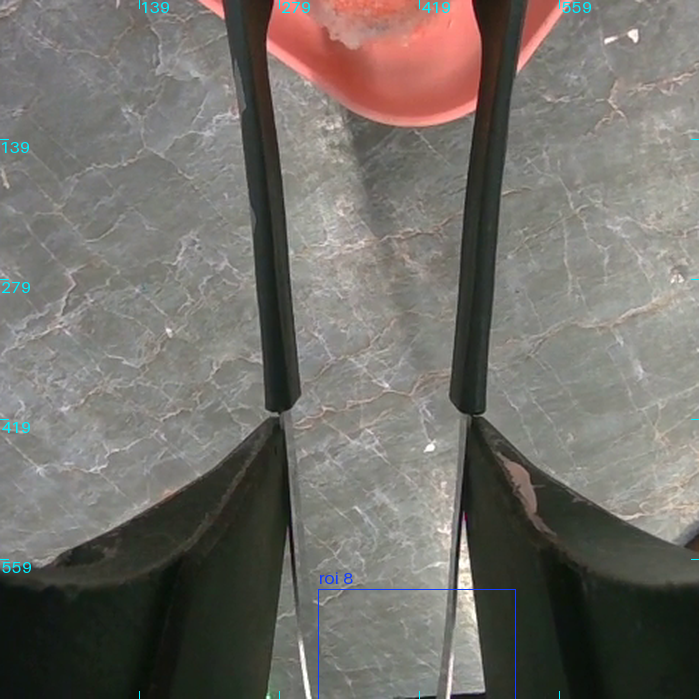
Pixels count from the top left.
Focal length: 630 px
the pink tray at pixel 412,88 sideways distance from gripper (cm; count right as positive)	1.0
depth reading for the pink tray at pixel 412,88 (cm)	17.4
